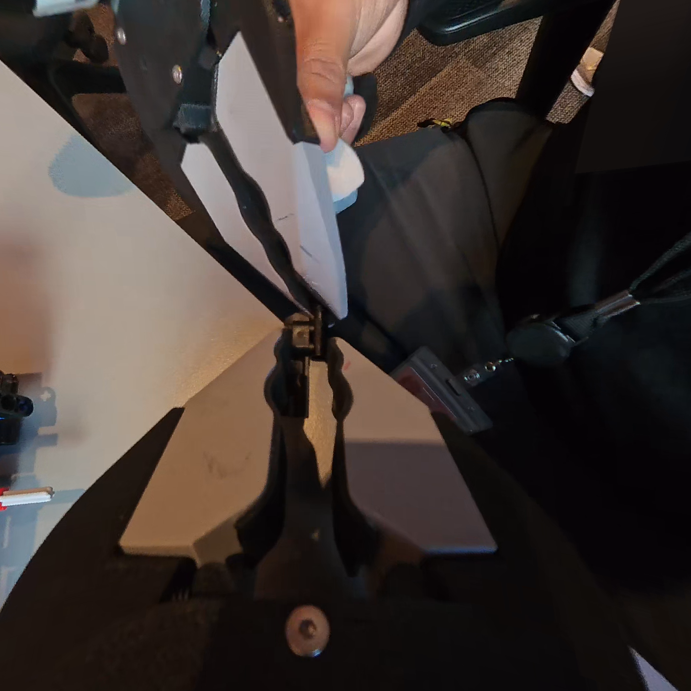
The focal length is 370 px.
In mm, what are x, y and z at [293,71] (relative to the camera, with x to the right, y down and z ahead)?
(-18, -89, 127)

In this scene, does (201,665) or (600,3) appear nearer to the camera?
(201,665)

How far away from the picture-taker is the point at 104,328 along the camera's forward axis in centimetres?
15.0

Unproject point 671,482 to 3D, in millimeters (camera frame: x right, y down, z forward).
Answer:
(139, 60, 168)

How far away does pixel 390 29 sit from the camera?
189 mm

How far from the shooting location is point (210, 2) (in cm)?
13.2

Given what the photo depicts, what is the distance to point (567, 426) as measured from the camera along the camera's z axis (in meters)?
0.189

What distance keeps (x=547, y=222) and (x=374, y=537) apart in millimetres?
153

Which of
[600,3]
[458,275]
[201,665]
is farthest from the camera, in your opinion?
[600,3]

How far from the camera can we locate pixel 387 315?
0.195 m

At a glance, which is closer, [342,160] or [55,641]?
[55,641]

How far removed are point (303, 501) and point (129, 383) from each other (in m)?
0.086

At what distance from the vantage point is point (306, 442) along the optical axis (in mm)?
144

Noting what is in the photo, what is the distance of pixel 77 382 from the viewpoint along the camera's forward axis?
0.465 ft

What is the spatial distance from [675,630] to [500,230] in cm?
20.1

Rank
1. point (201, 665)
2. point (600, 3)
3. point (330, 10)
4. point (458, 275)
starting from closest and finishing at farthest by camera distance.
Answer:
point (201, 665)
point (330, 10)
point (458, 275)
point (600, 3)

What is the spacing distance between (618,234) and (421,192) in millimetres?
114

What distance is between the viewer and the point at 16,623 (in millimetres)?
46

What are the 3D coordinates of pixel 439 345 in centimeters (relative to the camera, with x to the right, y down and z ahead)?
(4.8, 0.1, 19.8)

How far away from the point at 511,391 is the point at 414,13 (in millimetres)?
192

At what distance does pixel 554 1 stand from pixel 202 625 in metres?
0.329

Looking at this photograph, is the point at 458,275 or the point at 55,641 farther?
the point at 458,275

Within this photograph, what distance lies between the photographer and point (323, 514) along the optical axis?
0.444 feet
